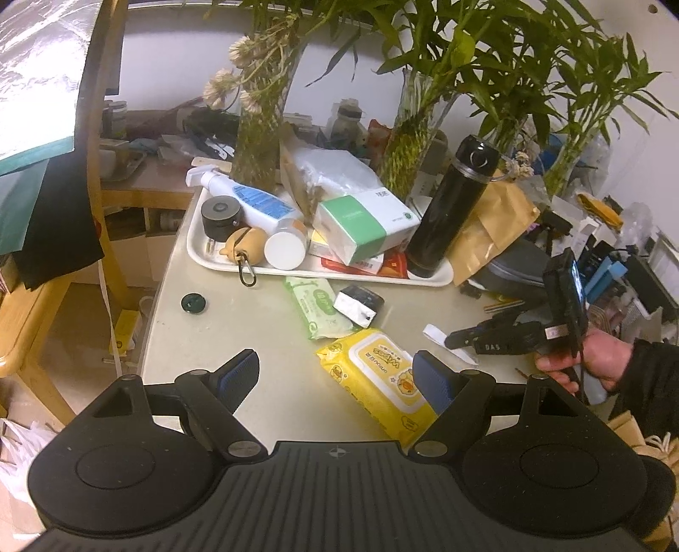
[request] Not the pixel distance, the real one: how far is the yellow wipes pack located at (377, 378) from pixel (351, 246) in cm?
[reply] 17.4 centimeters
[request] whether pixel (86, 174) is farther from the viewer than the yellow wipes pack located at (377, 378)
[reply] Yes
[request] For pixel (151, 322) and pixel (534, 166), whose distance to the camera is larger?
[reply] Pixel (534, 166)
[request] From the camera, how far is pixel (351, 246) in cm?
[reply] 40.4 centimeters
[request] Say the depth of pixel (159, 226). I need it in cm.
[reply] 72.8 centimeters
[request] 30 centimeters: is pixel (203, 144) farther than that from the camera?
[reply] Yes
[request] Depth reading at pixel (158, 266) in cm?
[reply] 78.0 centimeters
[request] Tell me the distance between pixel (151, 322) and pixel (203, 144). I need it in cm.
[reply] 49.1 centimeters
